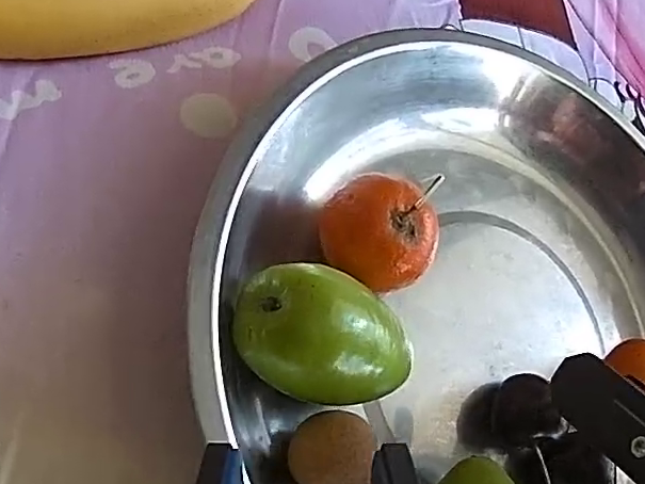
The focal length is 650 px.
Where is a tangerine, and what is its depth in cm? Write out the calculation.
Location: (377, 225)
Opposite edges: (319, 232), (438, 232)
Apparent span = 438 − 319 = 119 px
True span ≈ 3.6 cm
Depth = focal length × true span ÷ apparent span = 650 × 3.6 ÷ 119 = 19.7 cm
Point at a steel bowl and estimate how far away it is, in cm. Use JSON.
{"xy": [573, 244], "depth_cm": 25.1}
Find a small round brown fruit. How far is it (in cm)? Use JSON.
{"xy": [331, 451], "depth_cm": 17.0}
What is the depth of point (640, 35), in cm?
33.8
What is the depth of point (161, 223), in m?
0.187
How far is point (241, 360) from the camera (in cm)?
17.0
